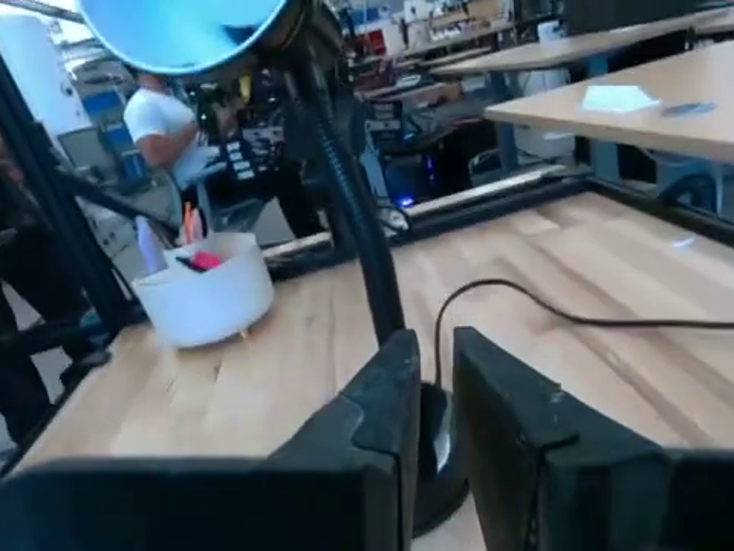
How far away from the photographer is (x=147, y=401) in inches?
20.50

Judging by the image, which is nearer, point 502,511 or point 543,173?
point 502,511

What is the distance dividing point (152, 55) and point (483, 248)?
1.572 ft

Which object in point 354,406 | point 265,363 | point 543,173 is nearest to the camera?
point 354,406

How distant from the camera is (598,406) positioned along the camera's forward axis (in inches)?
13.07

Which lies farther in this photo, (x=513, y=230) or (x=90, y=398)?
(x=513, y=230)

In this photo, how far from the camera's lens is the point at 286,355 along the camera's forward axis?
527 millimetres

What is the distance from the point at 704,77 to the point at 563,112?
0.292 m

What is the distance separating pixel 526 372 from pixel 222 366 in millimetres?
503

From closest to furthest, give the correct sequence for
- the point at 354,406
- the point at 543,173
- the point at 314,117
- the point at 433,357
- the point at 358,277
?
1. the point at 354,406
2. the point at 314,117
3. the point at 433,357
4. the point at 358,277
5. the point at 543,173

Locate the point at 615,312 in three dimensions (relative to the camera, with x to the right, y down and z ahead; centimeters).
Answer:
(21.8, 3.3, 42.5)

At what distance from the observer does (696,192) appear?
23.06 inches

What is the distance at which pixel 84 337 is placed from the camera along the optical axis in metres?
0.745

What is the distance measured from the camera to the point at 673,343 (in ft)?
1.203

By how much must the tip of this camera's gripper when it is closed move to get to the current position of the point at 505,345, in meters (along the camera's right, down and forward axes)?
(0.105, 0.042, 0.322)

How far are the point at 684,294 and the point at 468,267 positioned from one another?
24.1 centimetres

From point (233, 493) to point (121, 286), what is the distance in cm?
78.4

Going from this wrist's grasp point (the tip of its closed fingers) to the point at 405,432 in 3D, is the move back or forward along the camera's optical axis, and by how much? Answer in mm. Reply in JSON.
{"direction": "back", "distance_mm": 35}

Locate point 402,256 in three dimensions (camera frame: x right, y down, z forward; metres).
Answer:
(0.051, -0.027, 0.702)

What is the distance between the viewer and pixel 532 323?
1.473 ft

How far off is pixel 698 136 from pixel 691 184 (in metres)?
0.084

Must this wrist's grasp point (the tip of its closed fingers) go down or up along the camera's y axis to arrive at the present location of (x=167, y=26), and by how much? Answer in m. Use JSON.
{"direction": "up", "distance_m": 0.146}

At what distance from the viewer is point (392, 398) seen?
7.5 centimetres

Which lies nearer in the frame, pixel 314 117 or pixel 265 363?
pixel 314 117

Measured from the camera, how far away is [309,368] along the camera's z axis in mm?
493

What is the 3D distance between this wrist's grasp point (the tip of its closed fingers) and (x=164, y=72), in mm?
206

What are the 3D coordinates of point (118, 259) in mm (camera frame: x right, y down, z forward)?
(-359, -23, 739)
